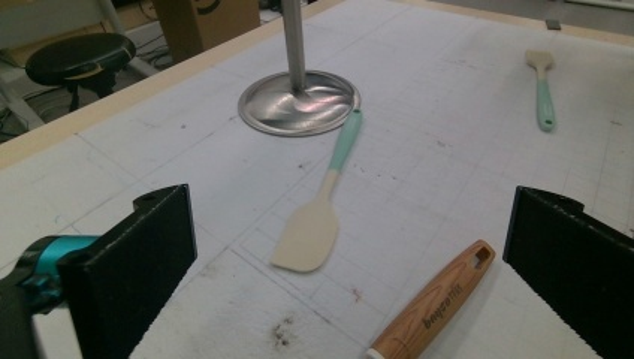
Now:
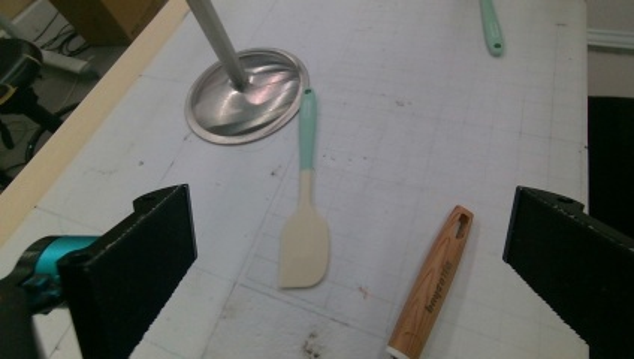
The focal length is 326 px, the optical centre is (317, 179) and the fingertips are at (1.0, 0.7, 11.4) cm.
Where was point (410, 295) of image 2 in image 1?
[407, 307]
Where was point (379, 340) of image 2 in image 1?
[359, 347]
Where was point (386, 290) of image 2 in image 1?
[381, 301]
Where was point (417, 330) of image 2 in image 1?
[407, 340]
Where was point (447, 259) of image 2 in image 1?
[458, 283]
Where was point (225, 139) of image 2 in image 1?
[266, 128]
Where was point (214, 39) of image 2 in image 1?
[292, 53]
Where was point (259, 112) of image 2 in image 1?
[305, 118]
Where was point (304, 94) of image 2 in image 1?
[352, 113]
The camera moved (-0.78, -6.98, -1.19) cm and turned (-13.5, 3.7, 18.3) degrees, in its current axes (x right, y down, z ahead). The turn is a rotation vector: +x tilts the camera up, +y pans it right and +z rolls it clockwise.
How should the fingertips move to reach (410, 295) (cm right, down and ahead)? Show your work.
Same point in image 1: (407, 307)
Lens distortion: small
Without the rotation = (407, 307) rotated by (13.5, -3.7, -18.3) degrees = (402, 196)
Parallax in y = 196 - 295 = -99 px
Pixels from centre = 196 - 179 = 17 px
Depth = (focal length * move down - pixels from centre * move ahead) / parallax = (326 * (-6.98) - 17 * (-1.19)) / (-99) = (-2275.48 - (-20.23)) / (-99) = -2255.25 / (-99) = 22.8 cm
Right of the camera = (x - centre x) * depth / focal length = (410 - 317) * 22.8 / 326 = 6.5 cm
Down from the camera = (y - centre y) * depth / focal length = (295 - 179) * 22.8 / 326 = 8.1 cm
From the fingertips = (right, down, depth) - fingertips = (6.5, 8.1, 22.8) - (1.0, 0.7, 11.4) = (5.5, 7.4, 11.4) cm
Is that point where the fingertips would close? no
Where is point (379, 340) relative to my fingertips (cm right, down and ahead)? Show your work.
Same point in image 1: (359, 347)
Lens distortion: small
Without the rotation = (359, 347) rotated by (13.5, -3.7, -18.3) degrees = (370, 243)
Parallax in y = 243 - 340 = -97 px
Pixels from centre = 243 - 179 = 64 px
Depth = (focal length * move down - pixels from centre * move ahead) / parallax = (326 * (-6.98) - 64 * (-1.19)) / (-97) = (-2275.48 - (-76.16)) / (-97) = -2199.32 / (-97) = 22.7 cm
Right of the camera = (x - centre x) * depth / focal length = (379 - 317) * 22.7 / 326 = 4.3 cm
Down from the camera = (y - centre y) * depth / focal length = (340 - 179) * 22.7 / 326 = 11.2 cm
From the fingertips = (right, down, depth) - fingertips = (4.3, 11.2, 22.7) - (1.0, 0.7, 11.4) = (3.3, 10.5, 11.3) cm
Is that point where the fingertips would close? no
